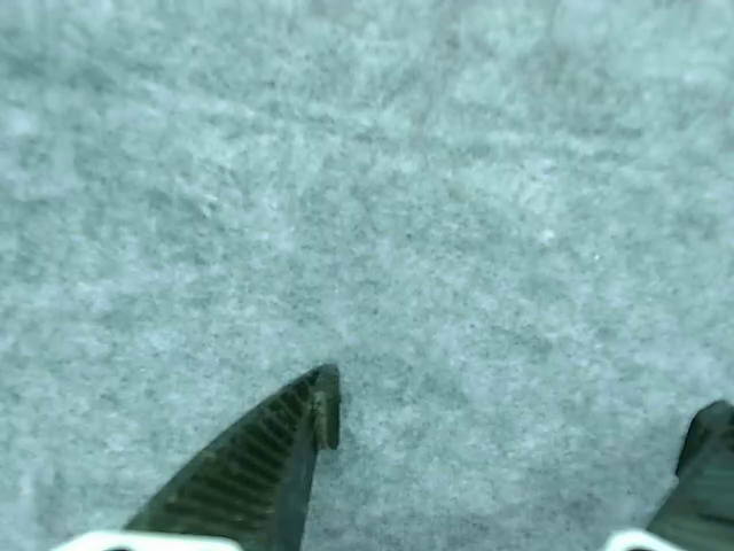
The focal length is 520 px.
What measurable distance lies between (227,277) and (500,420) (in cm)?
7.1

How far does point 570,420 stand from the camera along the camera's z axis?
0.395 ft

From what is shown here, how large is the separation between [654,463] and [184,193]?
12.4cm

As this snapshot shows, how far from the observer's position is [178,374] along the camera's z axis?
12.0 cm

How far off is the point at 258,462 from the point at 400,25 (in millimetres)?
89

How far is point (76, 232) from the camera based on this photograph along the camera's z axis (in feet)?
0.376

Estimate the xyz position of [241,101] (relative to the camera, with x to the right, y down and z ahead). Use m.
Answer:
(-0.030, -0.037, 0.110)

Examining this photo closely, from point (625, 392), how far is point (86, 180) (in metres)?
0.129

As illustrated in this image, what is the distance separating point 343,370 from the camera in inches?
4.68

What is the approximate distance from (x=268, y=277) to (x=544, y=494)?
82 millimetres

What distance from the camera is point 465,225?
0.114 meters

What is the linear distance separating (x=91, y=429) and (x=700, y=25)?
0.161m

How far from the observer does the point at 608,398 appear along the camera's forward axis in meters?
0.119

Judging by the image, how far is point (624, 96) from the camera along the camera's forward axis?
0.359 ft

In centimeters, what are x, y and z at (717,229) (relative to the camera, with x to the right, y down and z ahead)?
(7.4, -1.0, 11.4)

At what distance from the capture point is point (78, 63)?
0.109 m

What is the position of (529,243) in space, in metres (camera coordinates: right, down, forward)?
(0.033, -0.007, 0.114)

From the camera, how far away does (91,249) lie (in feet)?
0.378
